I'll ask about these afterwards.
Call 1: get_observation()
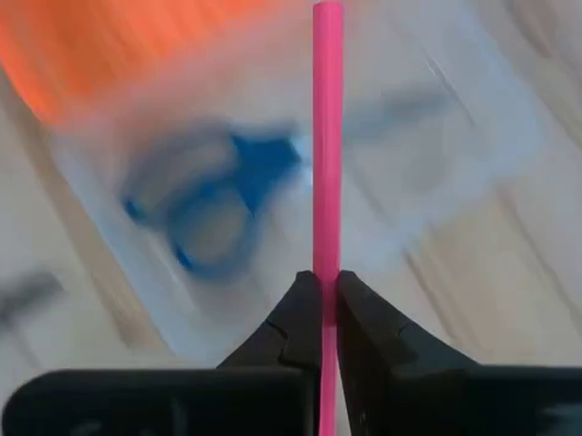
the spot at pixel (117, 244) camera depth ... 22 centimeters
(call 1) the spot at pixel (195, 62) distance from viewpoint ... 23 centimeters
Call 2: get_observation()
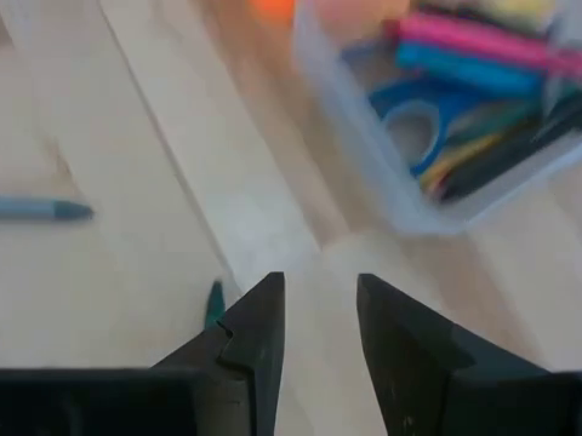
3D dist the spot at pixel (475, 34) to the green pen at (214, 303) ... 19 centimeters
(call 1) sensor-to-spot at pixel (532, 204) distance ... 24 centimeters
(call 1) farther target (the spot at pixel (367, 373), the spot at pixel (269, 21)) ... the spot at pixel (269, 21)
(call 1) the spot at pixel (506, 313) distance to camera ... 23 centimeters
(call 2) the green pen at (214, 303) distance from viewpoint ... 17 centimeters
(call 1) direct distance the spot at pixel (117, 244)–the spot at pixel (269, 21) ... 16 centimeters
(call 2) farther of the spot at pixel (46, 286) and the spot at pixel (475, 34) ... the spot at pixel (475, 34)
